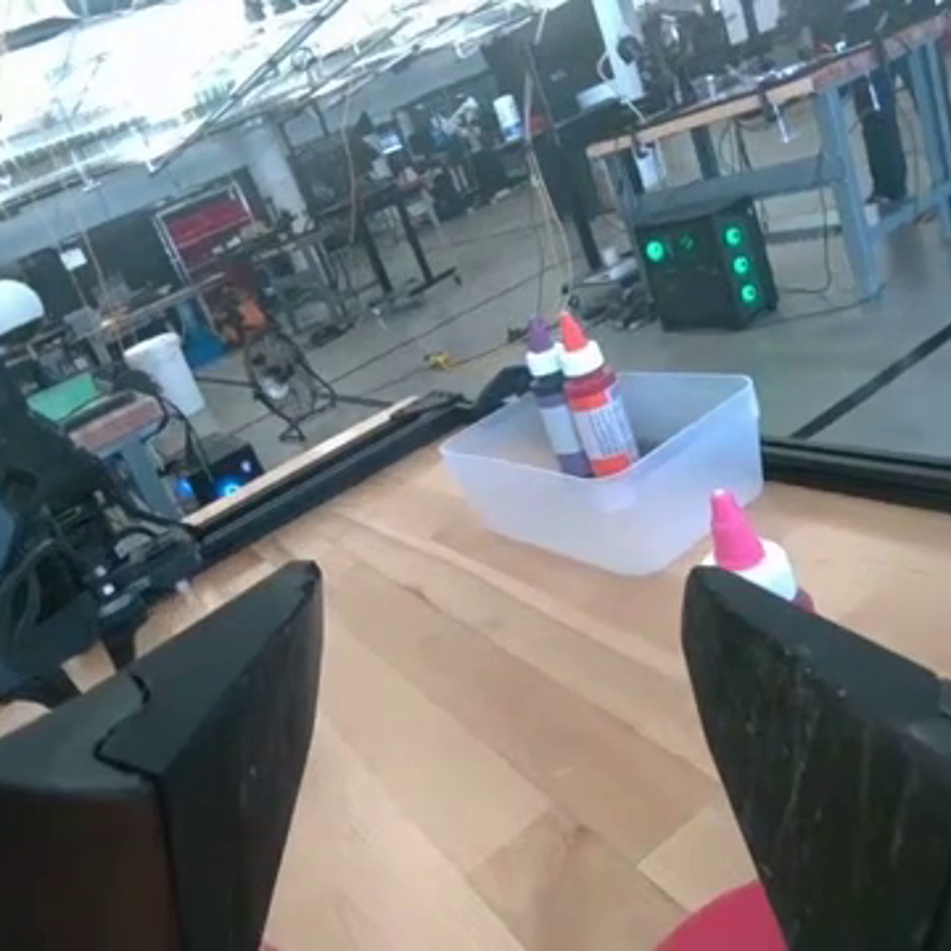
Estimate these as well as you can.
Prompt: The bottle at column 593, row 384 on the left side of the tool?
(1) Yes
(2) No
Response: 2

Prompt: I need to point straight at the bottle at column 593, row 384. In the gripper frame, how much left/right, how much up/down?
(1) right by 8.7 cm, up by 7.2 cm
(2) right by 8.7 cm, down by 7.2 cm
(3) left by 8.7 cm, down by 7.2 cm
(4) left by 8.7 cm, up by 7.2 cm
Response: 2

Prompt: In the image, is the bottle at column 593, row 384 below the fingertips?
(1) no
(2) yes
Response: 1

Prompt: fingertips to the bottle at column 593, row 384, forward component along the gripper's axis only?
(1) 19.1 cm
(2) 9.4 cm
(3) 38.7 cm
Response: 3

